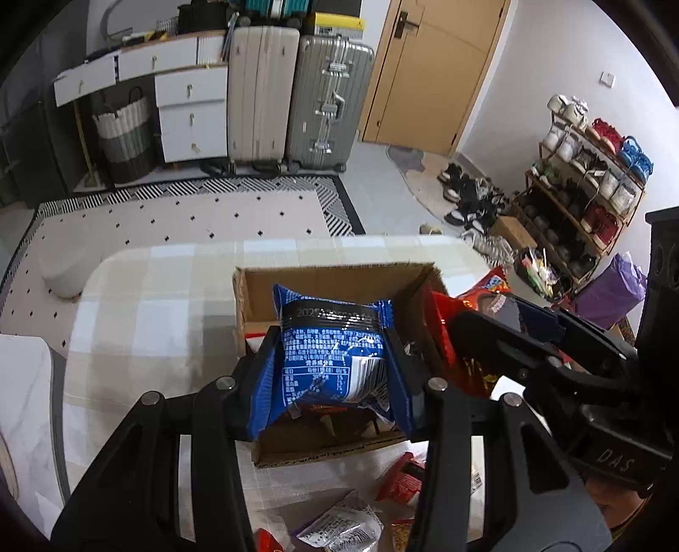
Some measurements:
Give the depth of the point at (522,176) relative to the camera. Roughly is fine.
183 cm
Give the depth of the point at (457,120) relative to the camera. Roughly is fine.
214 cm
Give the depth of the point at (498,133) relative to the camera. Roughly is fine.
200 cm
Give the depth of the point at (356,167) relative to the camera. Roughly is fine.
180 cm
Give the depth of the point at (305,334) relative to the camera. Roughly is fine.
10 cm
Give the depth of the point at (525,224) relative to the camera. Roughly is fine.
156 cm
